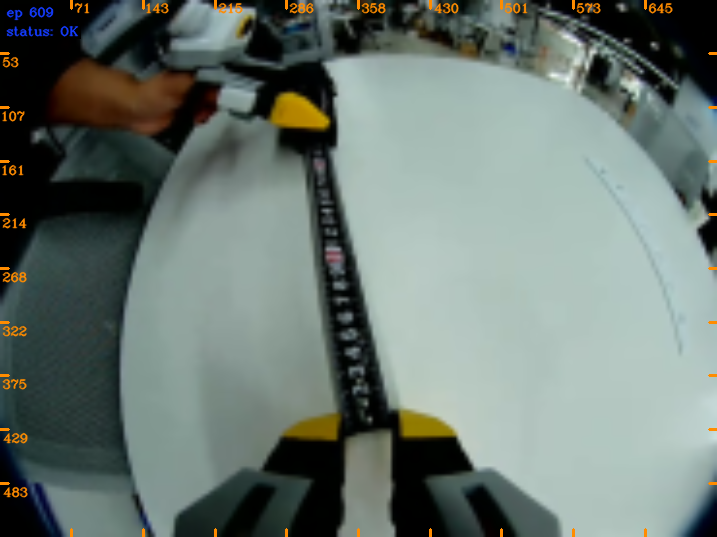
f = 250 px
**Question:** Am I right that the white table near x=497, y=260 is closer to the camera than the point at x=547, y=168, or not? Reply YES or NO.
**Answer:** YES.

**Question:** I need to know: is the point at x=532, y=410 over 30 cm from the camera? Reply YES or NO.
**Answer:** NO.

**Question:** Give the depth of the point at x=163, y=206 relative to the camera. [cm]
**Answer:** Roughly 23.4 cm from the viewpoint.

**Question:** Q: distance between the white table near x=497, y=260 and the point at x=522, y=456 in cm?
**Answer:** 13.9 cm

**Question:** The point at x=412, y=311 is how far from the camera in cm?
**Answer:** 15.2 cm or so.

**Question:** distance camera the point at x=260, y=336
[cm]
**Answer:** The depth is 15.2 cm.

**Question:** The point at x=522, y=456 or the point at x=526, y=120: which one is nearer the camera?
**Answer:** Going with the point at x=522, y=456.

